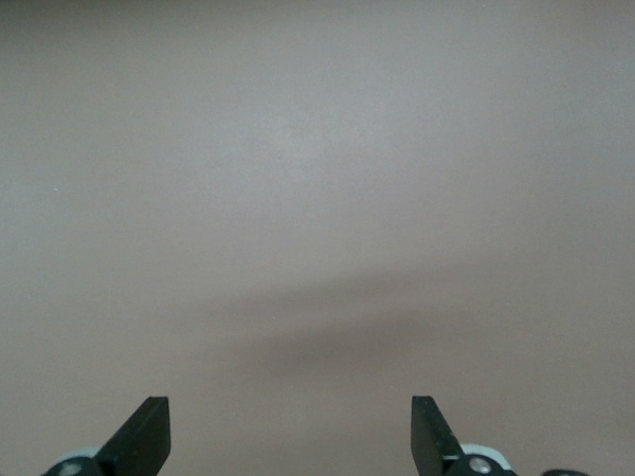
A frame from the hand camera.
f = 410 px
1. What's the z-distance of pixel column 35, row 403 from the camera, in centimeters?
That's 60.2 centimeters.
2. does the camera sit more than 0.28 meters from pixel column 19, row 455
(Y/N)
Y
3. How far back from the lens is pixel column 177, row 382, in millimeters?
I'd say 598 millimeters.
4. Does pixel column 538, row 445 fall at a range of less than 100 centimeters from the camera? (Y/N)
Y
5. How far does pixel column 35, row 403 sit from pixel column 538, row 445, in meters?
That's roughly 0.757 meters.
